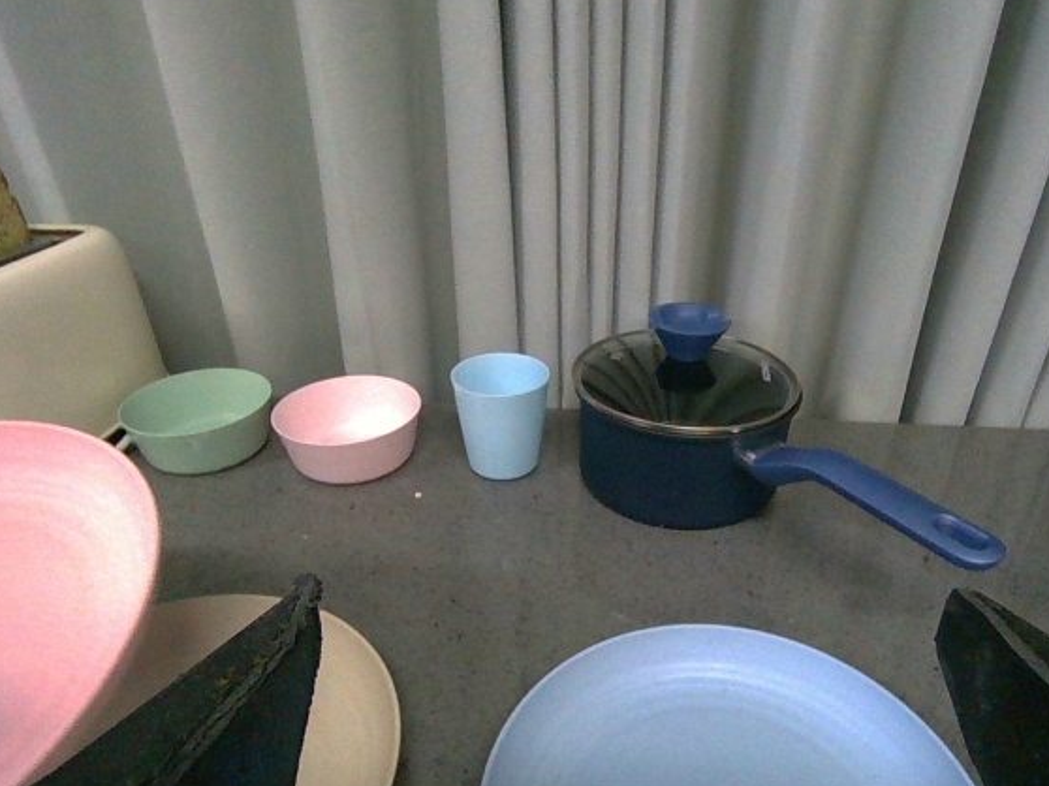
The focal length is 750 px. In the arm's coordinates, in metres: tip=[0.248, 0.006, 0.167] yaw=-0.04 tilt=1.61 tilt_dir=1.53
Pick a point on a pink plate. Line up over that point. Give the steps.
Pink plate: pixel (57, 510)
Going straight down, the gripper lands: below the image
Gap right in the image ≈ -0.251 m
Gap up in the image ≈ 0.216 m
Image right, in the arm's axes = (cos(yaw), sin(yaw)) = (cos(-0.04), sin(-0.04)) = (0.999, -0.040)
Image up, in the arm's axes = (-sin(yaw), cos(yaw)) = (0.040, 0.999)
Move = gap right × image right + gap up × image up = -0.251 × (0.999, -0.040) + 0.216 × (0.040, 0.999) = (-0.242, 0.226) m
New position = tip + move = (0.248, 0.006) + (-0.242, 0.226) = (0.006, 0.232) m
Length of the move = √((-0.242)² + 0.226²) = 0.331 m
Lined up already (within 0.02 m)? 0.331 ≥ 0.02, so no
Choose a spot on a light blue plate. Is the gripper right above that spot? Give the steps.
Light blue plate: pixel (707, 754)
Going straight down, the gripper lands: below the image
Gap right in the image ≈ 0.059 m
Gap up in the image ≈ 0.183 m
Image right, in the arm's axes = (cos(yaw), sin(yaw)) = (cos(-0.04), sin(-0.04)) = (0.999, -0.040)
Image up, in the arm's axes = (-sin(yaw), cos(yaw)) = (0.040, 0.999)
Move = gap right × image right + gap up × image up = 0.059 × (0.999, -0.040) + 0.183 × (0.040, 0.999) = (0.066, 0.180) m
New position = tip + move = (0.248, 0.006) + (0.066, 0.180) = (0.314, 0.186) m
Length of the move = √(0.066² + 0.180²) = 0.192 m
Lined up (within 0.02 m)? 0.192 ≥ 0.02, so no
